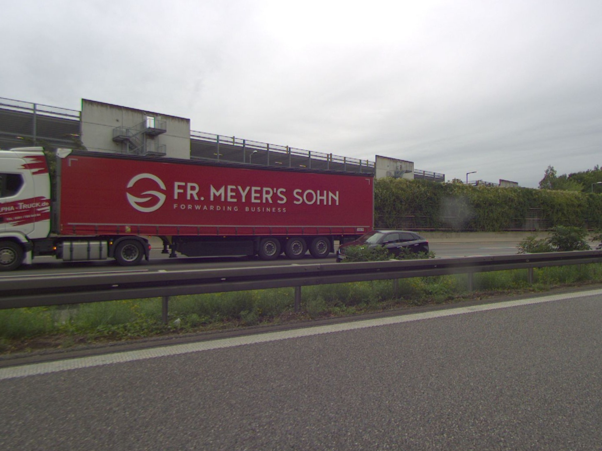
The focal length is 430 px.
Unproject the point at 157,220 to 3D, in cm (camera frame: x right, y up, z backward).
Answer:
(-544, 20, -1650)

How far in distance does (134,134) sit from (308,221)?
42.2 meters

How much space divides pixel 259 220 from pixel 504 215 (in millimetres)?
30246

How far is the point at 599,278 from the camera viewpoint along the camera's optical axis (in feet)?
34.0

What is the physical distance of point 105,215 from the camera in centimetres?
1595

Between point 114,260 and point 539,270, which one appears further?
point 114,260

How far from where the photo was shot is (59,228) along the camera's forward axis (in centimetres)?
1500

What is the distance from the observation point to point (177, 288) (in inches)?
215

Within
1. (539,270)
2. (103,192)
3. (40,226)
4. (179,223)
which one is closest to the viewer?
(539,270)

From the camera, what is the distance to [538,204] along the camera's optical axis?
42793mm

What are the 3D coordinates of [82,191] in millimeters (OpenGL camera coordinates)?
(-7681, 1155, -15264)

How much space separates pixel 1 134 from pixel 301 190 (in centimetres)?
5368

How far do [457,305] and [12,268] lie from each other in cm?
1434

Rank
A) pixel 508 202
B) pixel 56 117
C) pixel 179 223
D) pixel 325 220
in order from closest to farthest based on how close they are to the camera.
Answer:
pixel 179 223 < pixel 325 220 < pixel 508 202 < pixel 56 117

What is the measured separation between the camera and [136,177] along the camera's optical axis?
1606cm

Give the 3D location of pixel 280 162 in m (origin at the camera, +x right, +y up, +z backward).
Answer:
(-3.29, 9.97, -71.06)

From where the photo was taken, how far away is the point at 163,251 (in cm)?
1699

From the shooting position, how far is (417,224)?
35.8 meters

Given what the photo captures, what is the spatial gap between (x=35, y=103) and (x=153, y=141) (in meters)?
13.4

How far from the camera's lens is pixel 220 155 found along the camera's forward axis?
7340 centimetres

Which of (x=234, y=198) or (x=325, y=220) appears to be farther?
(x=325, y=220)

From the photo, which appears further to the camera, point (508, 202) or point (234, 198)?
point (508, 202)

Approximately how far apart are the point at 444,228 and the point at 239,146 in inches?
1496
